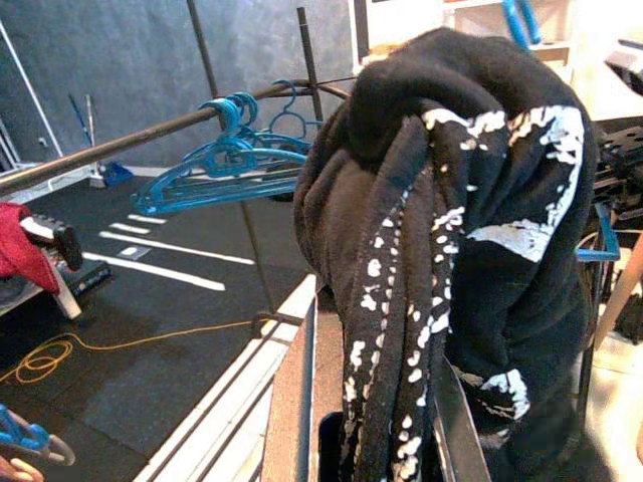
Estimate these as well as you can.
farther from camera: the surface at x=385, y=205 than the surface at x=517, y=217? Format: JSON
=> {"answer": false}
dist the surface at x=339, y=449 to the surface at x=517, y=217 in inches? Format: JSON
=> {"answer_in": 2.4}
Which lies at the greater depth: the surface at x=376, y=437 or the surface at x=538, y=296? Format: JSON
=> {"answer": "surface at x=538, y=296"}
